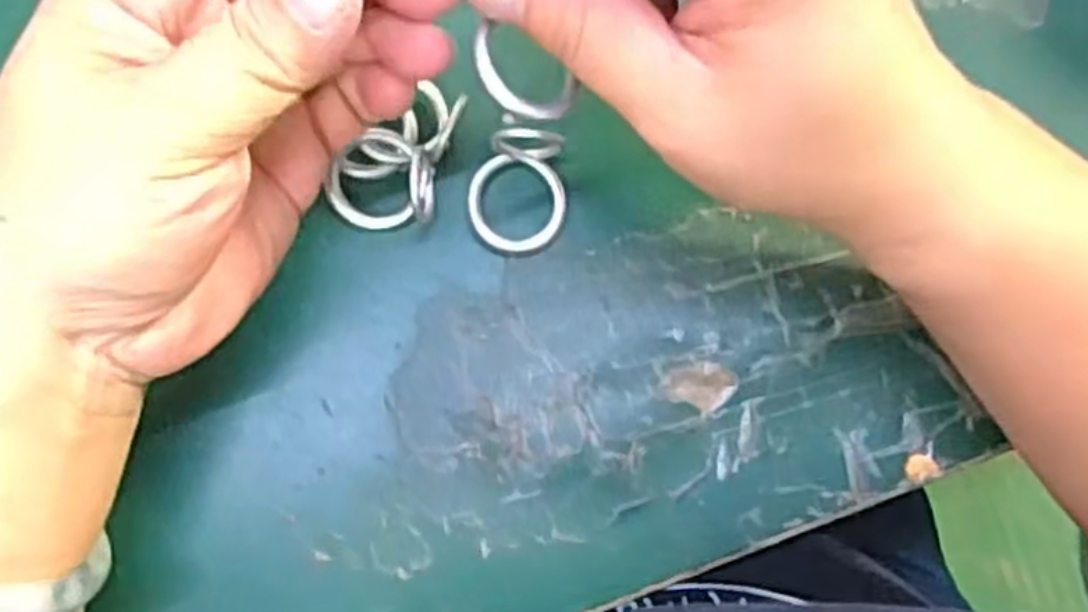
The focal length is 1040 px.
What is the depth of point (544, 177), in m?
0.290
